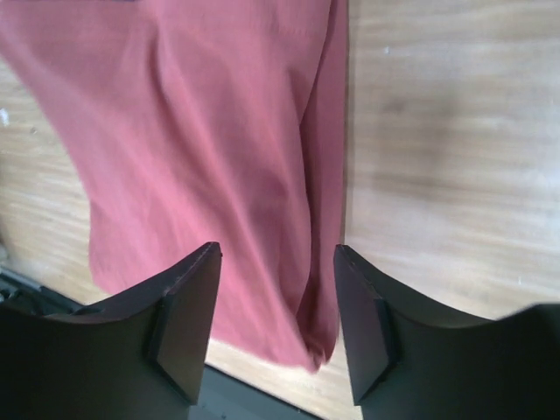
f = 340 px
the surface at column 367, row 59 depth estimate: 6.1 in.
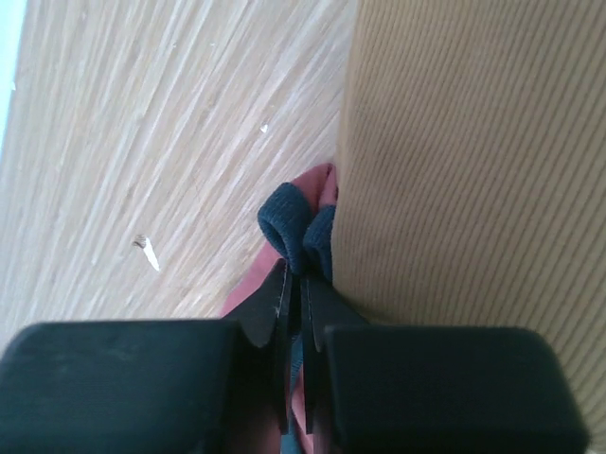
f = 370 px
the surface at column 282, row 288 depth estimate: 4.5 in.
